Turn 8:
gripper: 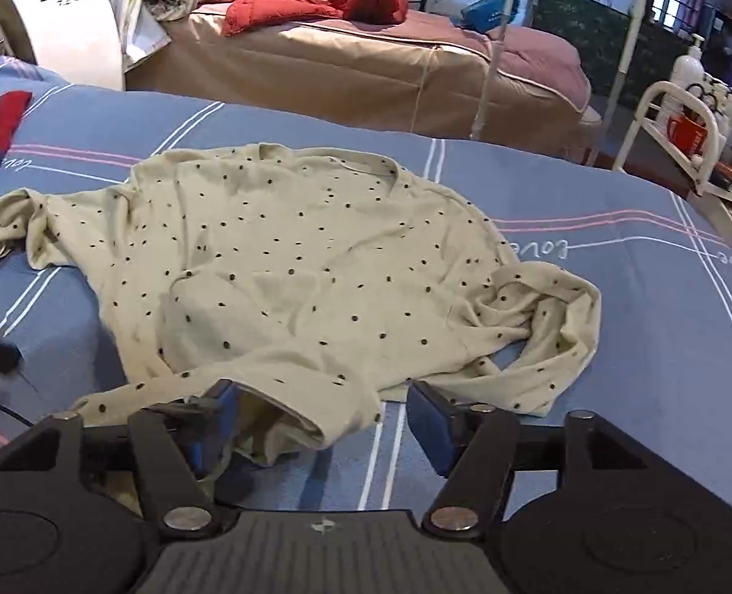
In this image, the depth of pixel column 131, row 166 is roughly 18 inches.
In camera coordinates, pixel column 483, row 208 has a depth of 18 inches.
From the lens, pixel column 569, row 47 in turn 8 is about 45 inches away.
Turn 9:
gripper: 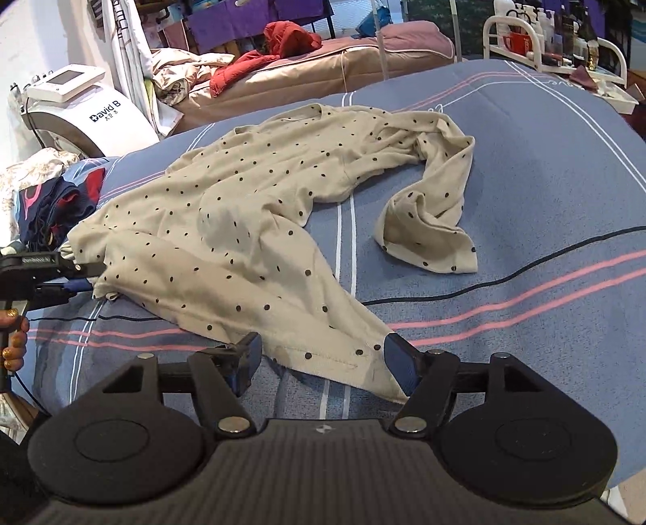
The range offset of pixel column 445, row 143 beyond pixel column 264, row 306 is 4 inches.
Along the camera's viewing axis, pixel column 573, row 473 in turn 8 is 3 inches out.
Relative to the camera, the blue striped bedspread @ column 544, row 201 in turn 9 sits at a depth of 7 inches.
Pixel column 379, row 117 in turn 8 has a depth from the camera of 46 inches.
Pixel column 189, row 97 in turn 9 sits 44 inches from the camera.
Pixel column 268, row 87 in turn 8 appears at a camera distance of 46 inches.
